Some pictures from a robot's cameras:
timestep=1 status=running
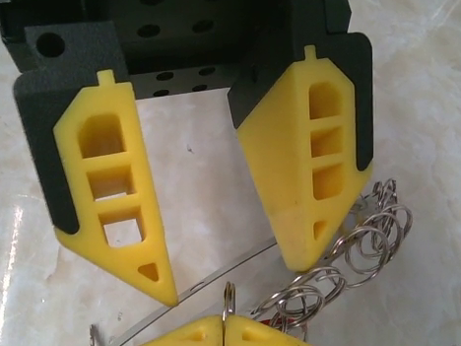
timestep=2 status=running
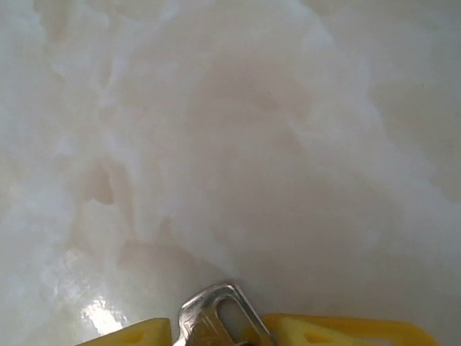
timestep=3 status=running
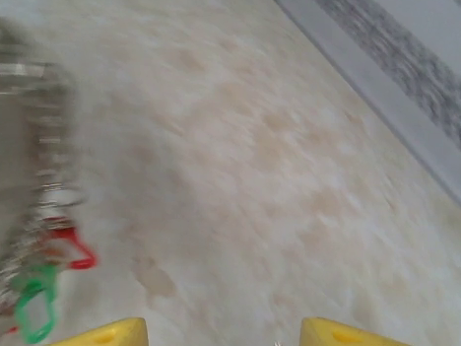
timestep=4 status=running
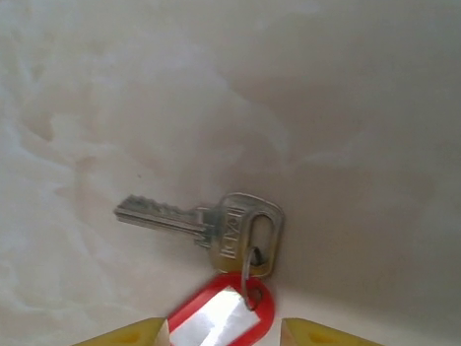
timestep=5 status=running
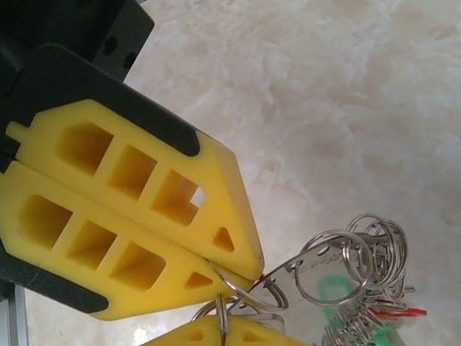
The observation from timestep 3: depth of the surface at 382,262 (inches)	16.2
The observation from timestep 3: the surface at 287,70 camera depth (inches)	24.3
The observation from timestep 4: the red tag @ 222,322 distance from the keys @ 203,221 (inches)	1.2
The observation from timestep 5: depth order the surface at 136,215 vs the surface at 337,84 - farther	surface at 337,84
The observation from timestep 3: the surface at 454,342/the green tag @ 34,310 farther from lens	surface at 454,342
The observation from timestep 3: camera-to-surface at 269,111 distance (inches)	20.7
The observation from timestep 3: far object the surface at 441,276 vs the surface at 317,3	surface at 317,3
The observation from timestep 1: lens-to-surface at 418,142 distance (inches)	14.1
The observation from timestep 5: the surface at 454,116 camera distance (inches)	12.8
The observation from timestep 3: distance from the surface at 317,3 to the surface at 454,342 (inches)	24.3
